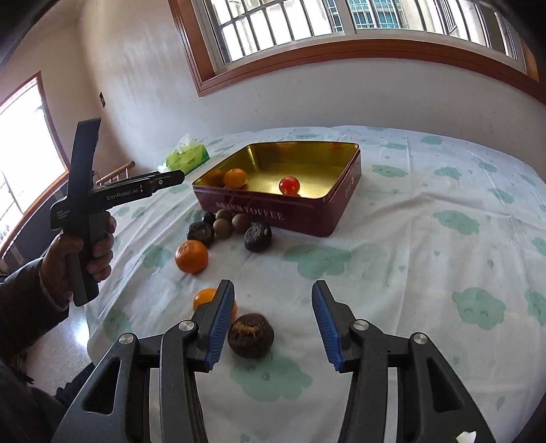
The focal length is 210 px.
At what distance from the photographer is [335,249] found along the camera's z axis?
0.704 ft

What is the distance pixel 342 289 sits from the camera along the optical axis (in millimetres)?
177

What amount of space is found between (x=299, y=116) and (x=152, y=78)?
1091 mm

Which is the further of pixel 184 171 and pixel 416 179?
pixel 184 171

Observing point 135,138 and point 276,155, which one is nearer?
point 276,155

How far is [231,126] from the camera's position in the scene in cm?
92.8

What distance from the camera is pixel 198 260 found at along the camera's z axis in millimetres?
230

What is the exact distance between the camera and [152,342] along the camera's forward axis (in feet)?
0.22

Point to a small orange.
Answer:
(204,296)

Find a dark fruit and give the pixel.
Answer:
[251, 336]

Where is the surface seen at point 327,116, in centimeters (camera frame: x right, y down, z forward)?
(19.8, -41.3, 65.3)

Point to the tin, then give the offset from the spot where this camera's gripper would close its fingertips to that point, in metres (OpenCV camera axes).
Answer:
[273,213], offset (0.001, -0.059, 0.124)

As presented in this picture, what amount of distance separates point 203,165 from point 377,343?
0.59m

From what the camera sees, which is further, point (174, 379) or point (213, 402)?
point (213, 402)

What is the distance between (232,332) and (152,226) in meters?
0.30

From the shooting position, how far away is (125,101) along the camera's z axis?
126.8 centimetres

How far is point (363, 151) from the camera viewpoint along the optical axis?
15.20 inches

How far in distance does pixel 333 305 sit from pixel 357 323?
1.6cm

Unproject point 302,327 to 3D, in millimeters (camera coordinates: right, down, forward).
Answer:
(25, 80, 161)

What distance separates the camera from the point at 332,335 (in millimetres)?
74
